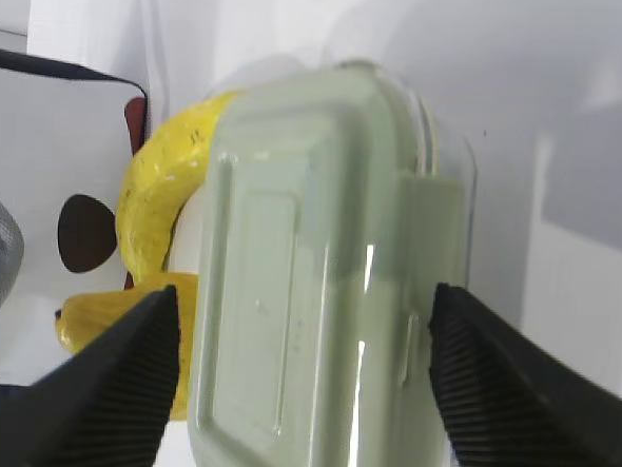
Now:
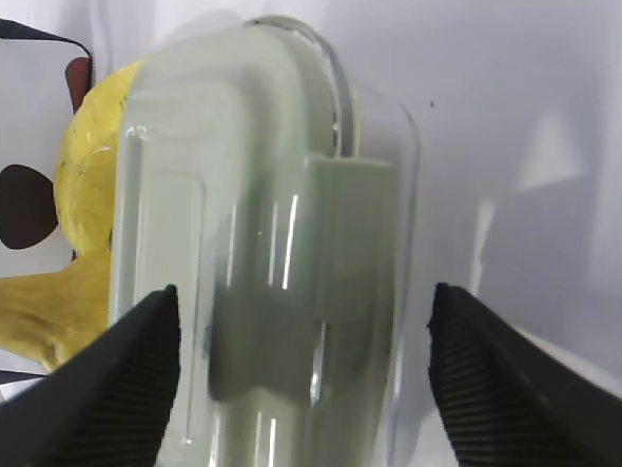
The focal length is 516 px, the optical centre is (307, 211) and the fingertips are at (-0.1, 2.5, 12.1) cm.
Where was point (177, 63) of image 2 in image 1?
[268, 99]
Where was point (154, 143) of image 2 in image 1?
[245, 168]
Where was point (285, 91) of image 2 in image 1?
[376, 121]
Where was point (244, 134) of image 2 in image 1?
[340, 155]
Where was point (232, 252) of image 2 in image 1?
[327, 258]
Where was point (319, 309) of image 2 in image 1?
[406, 302]
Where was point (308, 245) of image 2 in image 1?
[397, 246]
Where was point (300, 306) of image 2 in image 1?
[388, 300]
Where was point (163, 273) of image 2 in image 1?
[254, 285]
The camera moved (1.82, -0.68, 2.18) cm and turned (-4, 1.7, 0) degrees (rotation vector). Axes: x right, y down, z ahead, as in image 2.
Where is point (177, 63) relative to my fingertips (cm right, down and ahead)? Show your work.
Match in image 1: (268, 99)
Lens distortion: small
Corrected for the turn = (268, 99) rotated by (4, -1.7, 0) degrees = (252, 60)
Parallax in x = 252 − 177 = 75 px
Pixels from centre = 252 − 307 = -55 px
Depth = (focal length × move right − pixels from centre × move ahead) / parallax = (516 × 1.82 − (-55) × 2.18) / 75 = (939.12 − (-119.9)) / 75 = 1059.02 / 75 = 14.1 cm
Right of the camera = (x − centre x) × depth / focal length = (177 − 307) × 14.1 / 516 = -3.6 cm
Down from the camera = (y − centre y) × depth / focal length = (63 − 211) × 14.1 / 516 = -4.0 cm
Offset = (right, down, depth) − fingertips = (-3.6, -4.0, 14.1) − (-0.1, 2.5, 12.1) = (-3.5, -6.5, 2.0) cm
Between the fingers? no
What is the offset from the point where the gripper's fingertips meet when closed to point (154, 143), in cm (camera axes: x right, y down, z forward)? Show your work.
Match in image 1: (245, 168)
Lens distortion: small
Corrected for the turn = (245, 168) rotated by (4, -1.7, 0) degrees = (229, 131)
Parallax in x = 229 − 154 = 75 px
Pixels from centre = 229 − 307 = -78 px
Depth = (focal length × move right − pixels from centre × move ahead) / parallax = (516 × 1.82 − (-78) × 2.18) / 75 = (939.12 − (-170.04)) / 75 = 1109.16 / 75 = 14.8 cm
Right of the camera = (x − centre x) × depth / focal length = (154 − 307) × 14.8 / 516 = -4.4 cm
Down from the camera = (y − centre y) × depth / focal length = (143 − 211) × 14.8 / 516 = -2.0 cm
Offset = (right, down, depth) − fingertips = (-4.4, -2.0, 14.8) − (-0.1, 2.5, 12.1) = (-4.3, -4.5, 2.7) cm
Between the fingers? no
